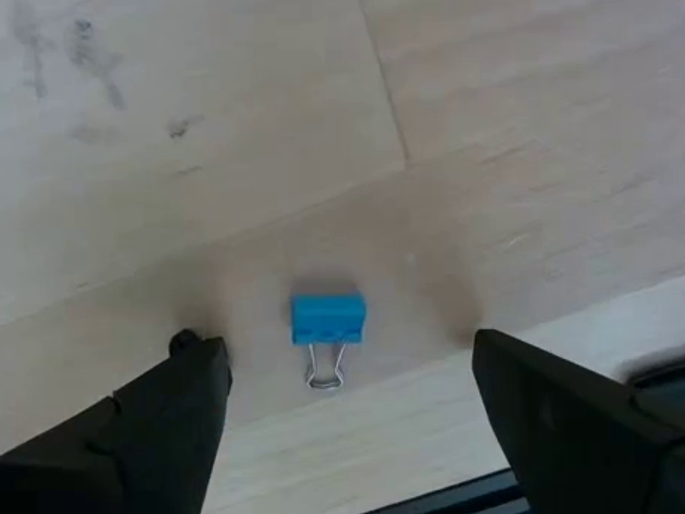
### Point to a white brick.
I can't answer that: there isn't a white brick in the photo.

### Depth of the spot at pixel 54,166 from the viewer?
About 8.8 centimetres from the camera.

### Let me know the depth of the tiny blue clip.
I'd estimate 10.3 centimetres.

### Please report the distance between the lens and the spot at pixel 532,37.
Around 9.3 centimetres.

